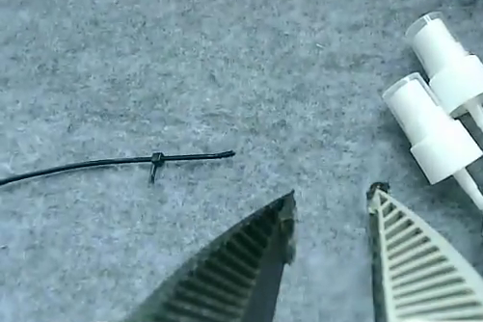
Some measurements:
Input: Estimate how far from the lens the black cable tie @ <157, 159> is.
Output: About 18.8 centimetres.
